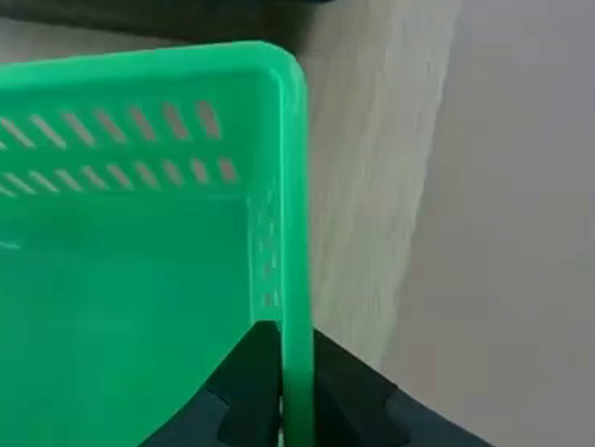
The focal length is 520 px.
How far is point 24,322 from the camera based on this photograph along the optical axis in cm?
18.6

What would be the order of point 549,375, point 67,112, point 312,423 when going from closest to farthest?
point 312,423, point 67,112, point 549,375

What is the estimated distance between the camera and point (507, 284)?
0.286 metres

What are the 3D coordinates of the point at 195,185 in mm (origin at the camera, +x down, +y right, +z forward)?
(-13, -35, 176)

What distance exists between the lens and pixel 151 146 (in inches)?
5.72

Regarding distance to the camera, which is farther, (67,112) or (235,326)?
(235,326)

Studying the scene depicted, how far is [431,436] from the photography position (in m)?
0.061

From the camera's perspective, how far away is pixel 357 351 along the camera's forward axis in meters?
0.283

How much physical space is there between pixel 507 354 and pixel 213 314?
0.567ft

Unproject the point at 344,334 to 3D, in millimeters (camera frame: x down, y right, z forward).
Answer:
(61, 25, 285)

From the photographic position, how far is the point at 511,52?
30.9 centimetres

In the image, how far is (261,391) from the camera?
0.232 ft

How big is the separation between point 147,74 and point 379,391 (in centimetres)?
7.9

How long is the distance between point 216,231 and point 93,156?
53mm

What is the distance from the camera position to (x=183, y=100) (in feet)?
0.392

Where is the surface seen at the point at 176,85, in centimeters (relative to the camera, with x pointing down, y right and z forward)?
(-3.0, -2.7, 11.4)

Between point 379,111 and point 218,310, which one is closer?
point 218,310

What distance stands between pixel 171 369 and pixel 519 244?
199 millimetres

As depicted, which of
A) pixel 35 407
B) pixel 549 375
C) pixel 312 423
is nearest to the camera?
pixel 312 423

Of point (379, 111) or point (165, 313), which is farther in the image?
point (379, 111)

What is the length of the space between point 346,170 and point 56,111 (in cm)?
19.9

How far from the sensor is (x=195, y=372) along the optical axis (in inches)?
7.12

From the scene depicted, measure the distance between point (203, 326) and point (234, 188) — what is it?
0.166ft
